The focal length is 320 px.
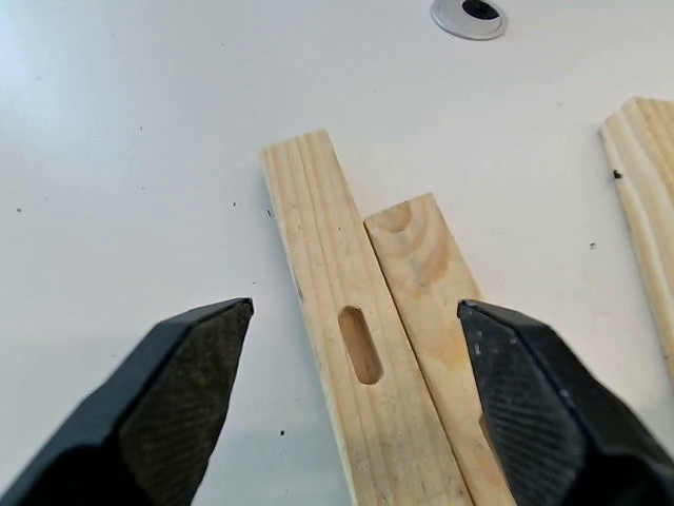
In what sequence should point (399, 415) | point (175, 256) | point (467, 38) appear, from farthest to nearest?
point (467, 38) > point (175, 256) > point (399, 415)

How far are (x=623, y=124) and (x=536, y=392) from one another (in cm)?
22.0

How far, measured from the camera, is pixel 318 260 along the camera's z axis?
13.6 centimetres

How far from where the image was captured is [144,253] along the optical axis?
15.5cm

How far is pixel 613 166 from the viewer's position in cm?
19.4

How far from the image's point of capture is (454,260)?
13.9 centimetres

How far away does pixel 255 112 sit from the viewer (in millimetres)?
197

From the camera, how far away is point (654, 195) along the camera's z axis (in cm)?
16.9

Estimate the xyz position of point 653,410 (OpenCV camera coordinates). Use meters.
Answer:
(0.137, 0.060, 0.141)

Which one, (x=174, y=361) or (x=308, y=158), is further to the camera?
(x=308, y=158)

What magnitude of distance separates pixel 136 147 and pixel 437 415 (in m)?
0.206

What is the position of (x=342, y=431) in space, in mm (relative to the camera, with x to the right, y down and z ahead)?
(-2, 53, 109)

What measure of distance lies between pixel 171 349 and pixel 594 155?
0.824 ft

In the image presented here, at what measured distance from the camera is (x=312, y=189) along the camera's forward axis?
15.1 centimetres

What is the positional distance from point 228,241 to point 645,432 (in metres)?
0.161

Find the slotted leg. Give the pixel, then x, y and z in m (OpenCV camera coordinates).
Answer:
(358,389), at (0.004, 0.040, 0.114)

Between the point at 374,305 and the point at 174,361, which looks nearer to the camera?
the point at 174,361

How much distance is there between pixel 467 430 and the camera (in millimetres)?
110
